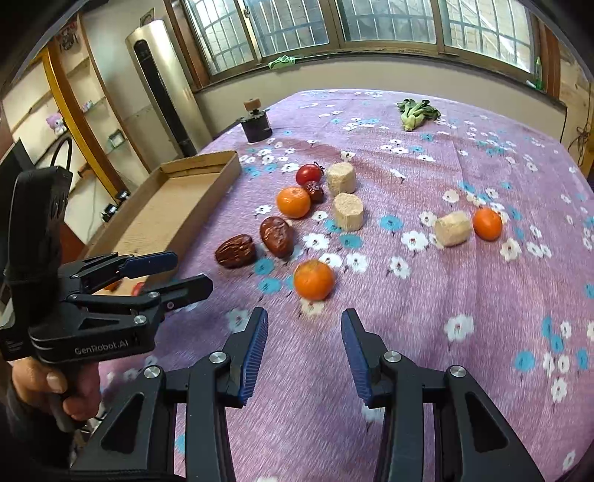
Checking: how far is the spot at column 444, row 274 from my camera right now?
A. 17.1 cm
B. 12.1 cm
C. 24.0 cm
D. 8.6 cm
Answer:
A.
Tell me how far it is between the spot at column 444, row 274 and the spot at column 265, row 294.
A. 16.0 cm
B. 10.4 cm
Answer:
A.
Of the spot at column 284, row 101 and the spot at column 265, row 294, which one is farther from the camera?
A. the spot at column 284, row 101
B. the spot at column 265, row 294
Answer:
A.
What's the camera's distance to the spot at column 198, row 164?
A. 37.3 cm
B. 24.4 cm
Answer:
A.
Tell me which of the spot at column 359, row 441 and the spot at column 275, row 228 is more distant from the lens.
A. the spot at column 359, row 441
B. the spot at column 275, row 228
Answer:
B.
Find out if the spot at column 186, row 134 is farther than 70 cm from the camera
A. No
B. Yes
Answer:
B.
How far is the spot at column 186, row 134 away from the spot at column 359, row 441?
A. 213.1 cm
B. 108.3 cm
C. 419.4 cm
Answer:
A.
